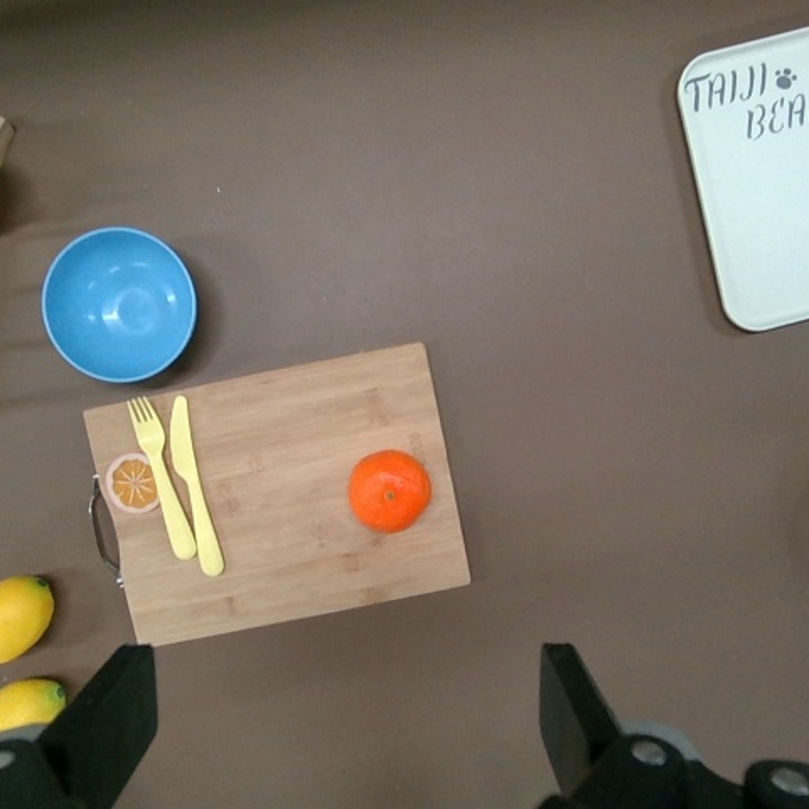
How far must the fingertips go to be at the orange at [388, 484]?
=> 40.0 centimetres
